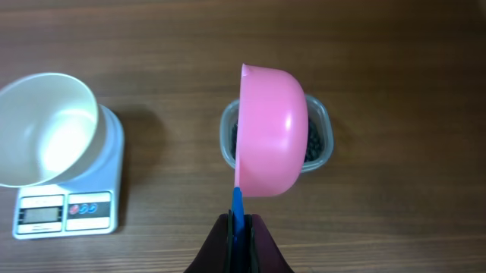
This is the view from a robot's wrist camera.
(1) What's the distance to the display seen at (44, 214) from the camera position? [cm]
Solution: It's about 37.1 centimetres away.
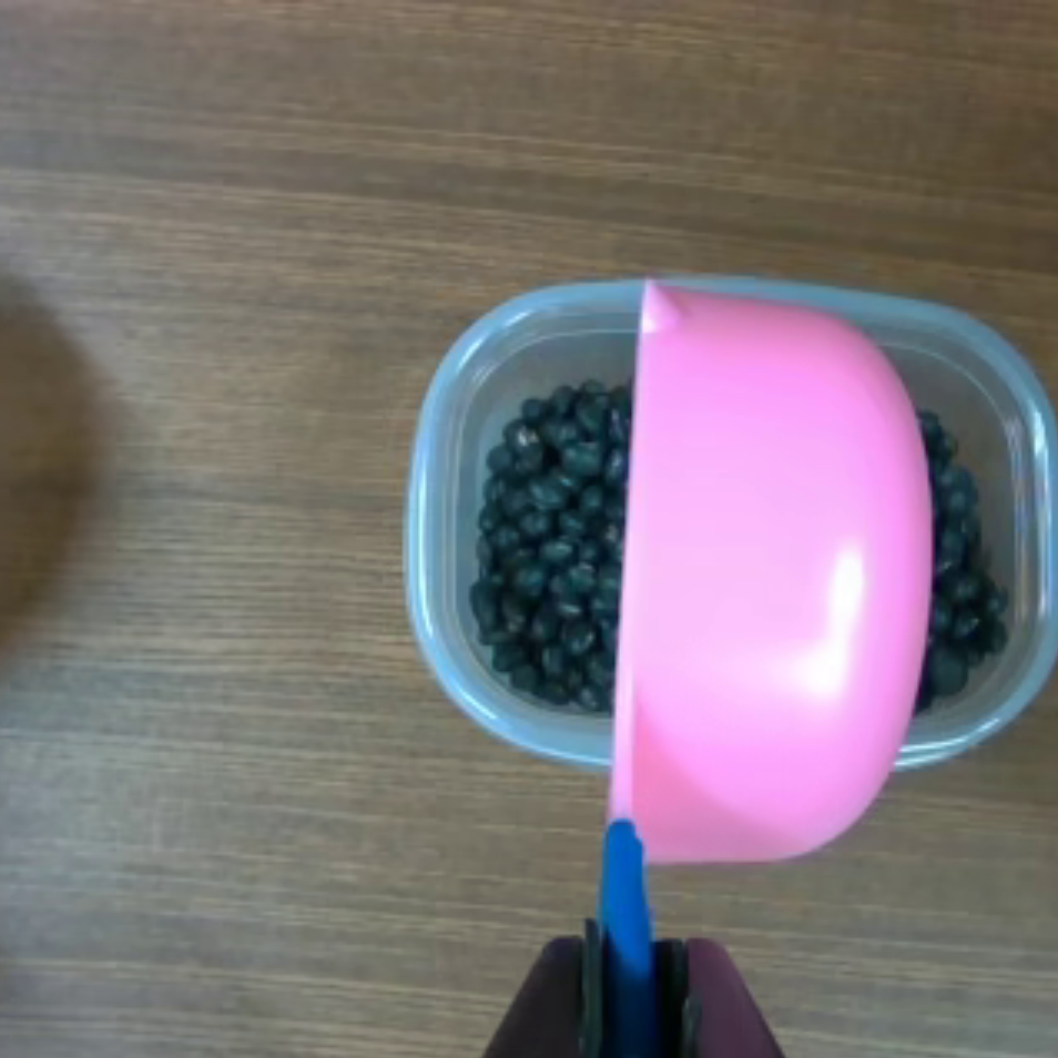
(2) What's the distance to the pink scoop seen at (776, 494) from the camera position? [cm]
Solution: It's about 10.5 centimetres away.
